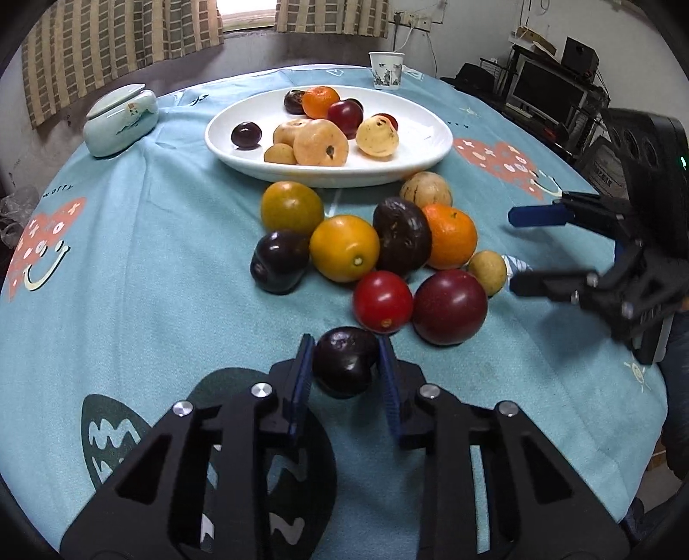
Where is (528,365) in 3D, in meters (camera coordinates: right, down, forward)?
(0.112, 0.056, 0.125)

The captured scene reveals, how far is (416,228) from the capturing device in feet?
0.433

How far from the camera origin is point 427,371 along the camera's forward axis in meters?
0.122

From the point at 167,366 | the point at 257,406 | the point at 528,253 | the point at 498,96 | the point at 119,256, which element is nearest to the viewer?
the point at 257,406

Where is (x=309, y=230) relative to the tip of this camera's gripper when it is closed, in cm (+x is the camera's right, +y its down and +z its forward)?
(-2.0, -5.9, 2.1)

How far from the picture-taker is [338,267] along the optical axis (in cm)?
12.7

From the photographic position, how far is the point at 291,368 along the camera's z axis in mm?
91

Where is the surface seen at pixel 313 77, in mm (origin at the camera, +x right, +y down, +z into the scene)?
(-66, -416, 448)

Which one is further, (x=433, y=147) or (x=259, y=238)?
(x=433, y=147)

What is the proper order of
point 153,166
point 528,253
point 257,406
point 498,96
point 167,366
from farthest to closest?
point 498,96 > point 153,166 > point 528,253 > point 167,366 > point 257,406

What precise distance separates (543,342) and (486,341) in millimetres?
50

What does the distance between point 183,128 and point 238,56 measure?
79.8 cm

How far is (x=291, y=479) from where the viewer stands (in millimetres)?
84

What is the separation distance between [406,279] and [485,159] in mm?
236

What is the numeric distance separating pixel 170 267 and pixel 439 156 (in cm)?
21.5

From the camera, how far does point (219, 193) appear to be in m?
0.186

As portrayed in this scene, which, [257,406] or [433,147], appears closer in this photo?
[257,406]

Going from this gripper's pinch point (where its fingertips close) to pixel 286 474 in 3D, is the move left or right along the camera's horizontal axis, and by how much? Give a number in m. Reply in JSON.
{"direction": "left", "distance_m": 0.024}

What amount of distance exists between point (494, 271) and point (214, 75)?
44.93 inches

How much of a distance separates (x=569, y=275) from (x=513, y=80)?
1697 mm

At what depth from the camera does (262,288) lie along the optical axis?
0.141m

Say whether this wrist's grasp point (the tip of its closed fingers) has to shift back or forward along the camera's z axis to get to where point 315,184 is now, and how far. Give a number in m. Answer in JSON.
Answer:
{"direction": "forward", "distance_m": 0.051}

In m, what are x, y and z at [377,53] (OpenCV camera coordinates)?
(0.063, -0.423, 0.376)

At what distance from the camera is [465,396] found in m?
0.114

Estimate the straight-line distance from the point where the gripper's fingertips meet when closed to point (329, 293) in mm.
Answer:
29

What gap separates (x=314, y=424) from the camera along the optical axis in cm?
10.0

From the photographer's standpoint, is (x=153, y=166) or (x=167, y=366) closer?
(x=167, y=366)
